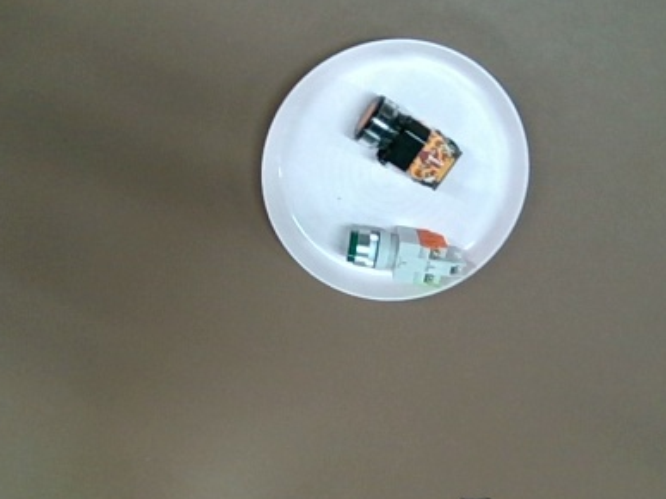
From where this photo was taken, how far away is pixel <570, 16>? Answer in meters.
about 0.450 meters

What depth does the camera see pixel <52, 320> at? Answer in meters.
about 0.525 meters

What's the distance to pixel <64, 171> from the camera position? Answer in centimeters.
about 48.6 centimeters

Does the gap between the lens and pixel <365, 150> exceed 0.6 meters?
no

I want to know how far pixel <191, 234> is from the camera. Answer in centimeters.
about 50.1 centimeters

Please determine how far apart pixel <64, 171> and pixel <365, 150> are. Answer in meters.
about 0.222 meters

